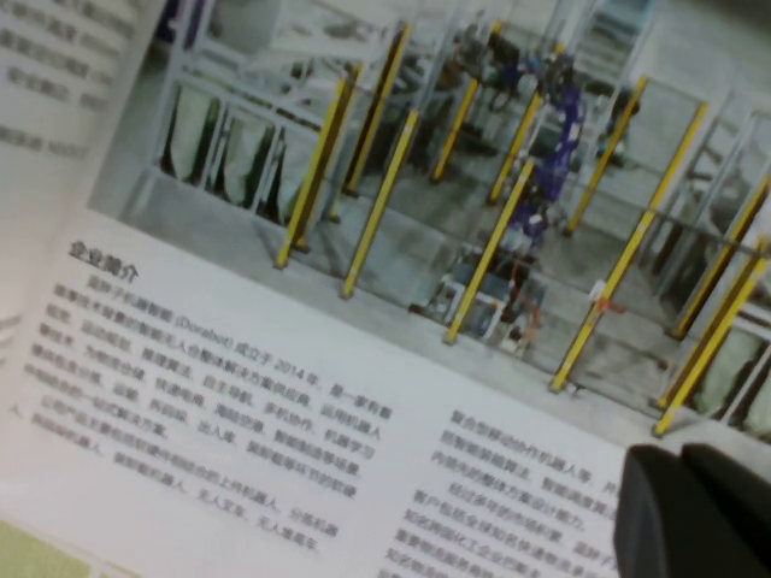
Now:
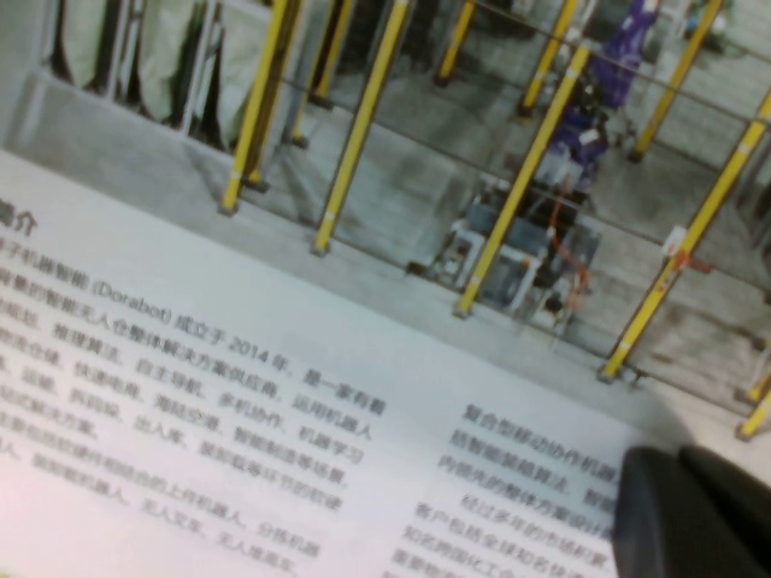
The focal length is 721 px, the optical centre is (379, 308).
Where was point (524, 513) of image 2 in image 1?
[497, 497]
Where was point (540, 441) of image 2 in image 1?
[508, 439]
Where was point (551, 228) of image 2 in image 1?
[511, 280]
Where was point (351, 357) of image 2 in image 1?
[367, 375]
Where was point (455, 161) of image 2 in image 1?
[444, 234]
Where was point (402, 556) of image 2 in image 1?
[403, 535]
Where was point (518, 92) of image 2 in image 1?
[487, 189]
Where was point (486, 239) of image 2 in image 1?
[466, 287]
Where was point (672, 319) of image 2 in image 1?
[599, 346]
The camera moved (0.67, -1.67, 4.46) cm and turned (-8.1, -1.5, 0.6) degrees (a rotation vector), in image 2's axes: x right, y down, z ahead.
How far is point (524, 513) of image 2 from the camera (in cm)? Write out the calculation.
Match in image 1: (497, 497)
Lens distortion: small
Without the rotation = (497, 497) rotated by (8.1, 1.5, -0.6) degrees = (515, 391)
Parallax in y = 391 - 513 = -122 px
Pixels from centre = 391 - 308 = 83 px
Depth = (focal length × move down - pixels from centre × move ahead) / parallax = (721 × (-1.67) - 83 × 4.46) / (-122) = (-1204.07 - 370.18) / (-122) = -1574.25 / (-122) = 12.9 cm
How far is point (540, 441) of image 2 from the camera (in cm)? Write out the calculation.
Match in image 1: (508, 439)
Lens distortion: small
Without the rotation = (508, 439) rotated by (8.1, 1.5, -0.6) degrees = (526, 335)
Parallax in y = 335 - 441 = -106 px
Pixels from centre = 335 - 308 = 27 px
Depth = (focal length × move down - pixels from centre × move ahead) / parallax = (721 × (-1.67) - 27 × 4.46) / (-106) = (-1204.07 - 120.42) / (-106) = -1324.49 / (-106) = 12.5 cm
